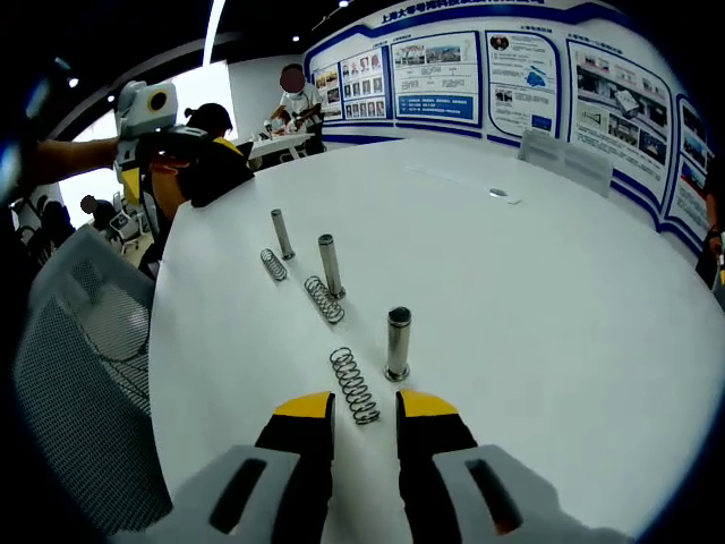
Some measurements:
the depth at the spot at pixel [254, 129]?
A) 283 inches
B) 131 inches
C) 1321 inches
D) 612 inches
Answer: B) 131 inches
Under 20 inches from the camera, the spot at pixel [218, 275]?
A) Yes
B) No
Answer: A) Yes
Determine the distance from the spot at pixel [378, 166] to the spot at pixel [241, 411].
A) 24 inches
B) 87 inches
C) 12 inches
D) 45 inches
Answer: A) 24 inches
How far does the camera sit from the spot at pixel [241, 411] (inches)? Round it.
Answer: 5 inches
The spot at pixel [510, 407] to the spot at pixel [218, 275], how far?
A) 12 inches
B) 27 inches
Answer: A) 12 inches
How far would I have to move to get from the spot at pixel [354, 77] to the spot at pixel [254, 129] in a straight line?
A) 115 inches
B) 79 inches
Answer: B) 79 inches
